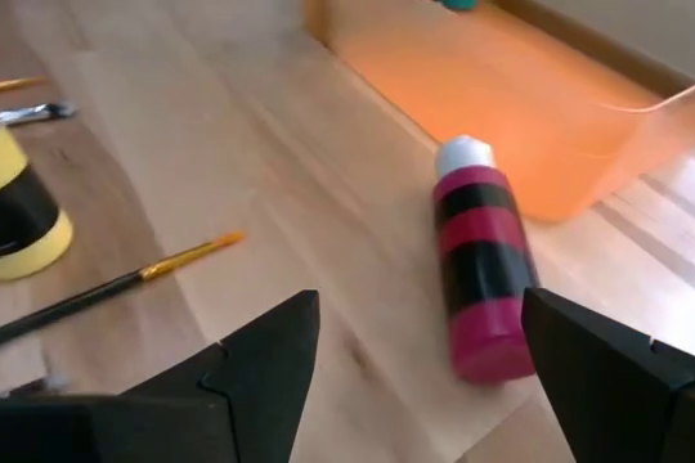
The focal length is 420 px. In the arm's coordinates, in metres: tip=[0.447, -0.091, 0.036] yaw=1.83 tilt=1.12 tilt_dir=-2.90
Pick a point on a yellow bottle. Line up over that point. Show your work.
Yellow bottle: at (18, 223)
Spot straight below the gripper: (415, 374)
Error right in the picture: about -0.133 m
Error up in the picture: about 0.034 m
Picture right, in the arm's axes = (cos(yaw), sin(yaw)) = (cos(1.83), sin(1.83)) = (-0.256, 0.967)
Picture up, in the arm's axes = (-sin(yaw), cos(yaw)) = (-0.967, -0.256)
Move = error right * picture right + error up * picture up = -0.133 * (-0.256, 0.967) + 0.034 * (-0.967, -0.256) = (0.001, -0.137) m
New position = tip + move = (0.447, -0.091) + (0.001, -0.137) = (0.448, -0.228) m
Distance to move = sqrt(0.001^2 + (-0.137)^2) = 0.137 m
Lined up to begin with (within 0.02 m)? 0.137 >= 0.02, so no
